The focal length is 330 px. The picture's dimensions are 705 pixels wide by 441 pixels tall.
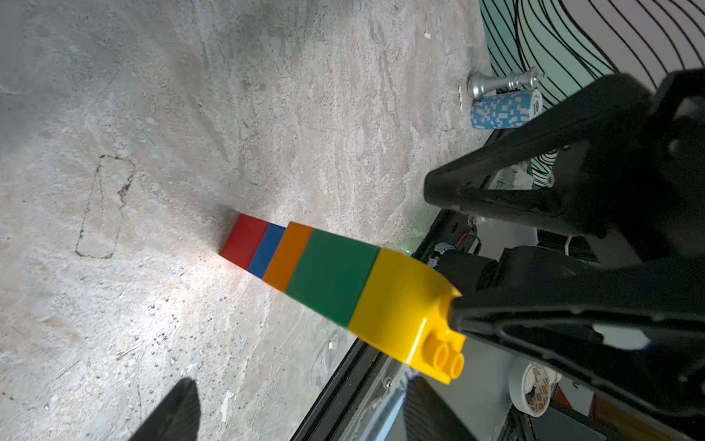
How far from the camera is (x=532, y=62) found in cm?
52.7

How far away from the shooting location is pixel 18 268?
0.143m

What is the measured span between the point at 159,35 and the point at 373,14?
0.197m

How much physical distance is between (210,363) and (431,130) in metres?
0.320

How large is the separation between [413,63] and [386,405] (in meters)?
0.352

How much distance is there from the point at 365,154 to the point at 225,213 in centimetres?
15.0

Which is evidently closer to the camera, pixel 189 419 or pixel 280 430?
pixel 189 419

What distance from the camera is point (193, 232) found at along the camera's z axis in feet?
0.681

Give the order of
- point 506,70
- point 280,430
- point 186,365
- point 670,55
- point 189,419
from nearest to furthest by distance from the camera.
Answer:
point 189,419 → point 186,365 → point 280,430 → point 670,55 → point 506,70

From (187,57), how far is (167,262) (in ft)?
0.402

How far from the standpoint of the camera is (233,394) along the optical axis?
0.820 feet

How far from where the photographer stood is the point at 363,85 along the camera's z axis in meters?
0.304

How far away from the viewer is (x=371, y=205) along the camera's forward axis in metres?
0.336

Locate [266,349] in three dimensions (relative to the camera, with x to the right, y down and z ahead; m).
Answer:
(-0.072, 0.098, 0.266)

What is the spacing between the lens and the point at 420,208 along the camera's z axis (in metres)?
0.399

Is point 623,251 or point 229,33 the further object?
point 229,33

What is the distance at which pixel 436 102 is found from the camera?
1.304 feet

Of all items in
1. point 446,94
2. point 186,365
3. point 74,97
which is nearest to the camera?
point 74,97

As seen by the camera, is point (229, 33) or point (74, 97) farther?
point (229, 33)

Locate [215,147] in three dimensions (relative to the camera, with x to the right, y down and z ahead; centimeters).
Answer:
(-9.3, -4.7, 20.9)

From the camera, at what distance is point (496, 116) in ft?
1.440

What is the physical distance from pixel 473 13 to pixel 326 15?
256 mm

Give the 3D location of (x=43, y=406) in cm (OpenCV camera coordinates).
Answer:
(-16.9, 9.5, 16.0)
